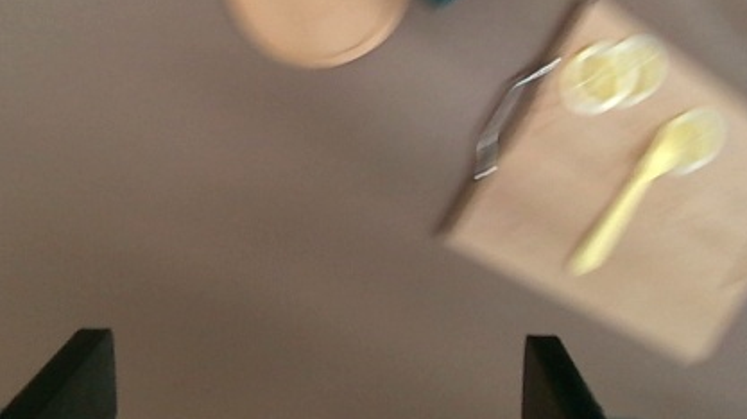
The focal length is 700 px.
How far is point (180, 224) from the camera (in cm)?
54.2
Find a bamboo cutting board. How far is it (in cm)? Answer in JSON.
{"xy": [706, 230], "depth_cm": 66.7}
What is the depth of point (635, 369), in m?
0.704
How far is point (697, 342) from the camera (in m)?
0.697
